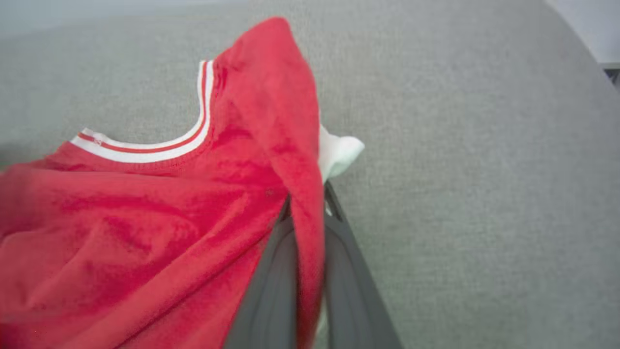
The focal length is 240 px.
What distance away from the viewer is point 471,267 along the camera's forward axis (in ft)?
0.444

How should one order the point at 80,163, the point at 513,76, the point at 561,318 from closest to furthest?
the point at 561,318 → the point at 80,163 → the point at 513,76

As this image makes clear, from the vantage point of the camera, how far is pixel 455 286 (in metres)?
0.132

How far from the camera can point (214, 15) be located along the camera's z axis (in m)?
0.246

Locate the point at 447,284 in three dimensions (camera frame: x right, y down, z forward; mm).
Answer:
(80, 65, 132)

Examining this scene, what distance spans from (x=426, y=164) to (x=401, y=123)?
35 mm

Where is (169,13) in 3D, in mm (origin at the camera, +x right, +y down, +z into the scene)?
(-155, -176, 257)

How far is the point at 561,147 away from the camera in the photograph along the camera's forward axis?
0.164 metres

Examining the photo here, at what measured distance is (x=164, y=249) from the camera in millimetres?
138

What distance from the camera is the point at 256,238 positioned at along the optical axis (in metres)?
0.135

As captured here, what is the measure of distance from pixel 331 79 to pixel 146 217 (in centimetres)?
16.5

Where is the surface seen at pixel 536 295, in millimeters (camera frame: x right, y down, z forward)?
(132, 72, 128)

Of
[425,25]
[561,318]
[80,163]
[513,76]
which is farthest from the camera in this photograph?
[425,25]

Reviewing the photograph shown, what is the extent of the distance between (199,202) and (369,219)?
106 millimetres

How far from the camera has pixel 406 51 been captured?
8.04 inches

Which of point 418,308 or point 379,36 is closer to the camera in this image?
point 418,308

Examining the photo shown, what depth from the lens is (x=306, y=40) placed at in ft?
0.707

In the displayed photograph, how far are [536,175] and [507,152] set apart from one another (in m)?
0.023

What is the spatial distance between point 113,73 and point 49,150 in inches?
3.38

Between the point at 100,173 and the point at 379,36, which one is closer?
the point at 100,173

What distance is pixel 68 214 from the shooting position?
14.7cm

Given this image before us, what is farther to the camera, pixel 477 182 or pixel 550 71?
pixel 550 71

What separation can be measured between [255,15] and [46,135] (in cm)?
21.8
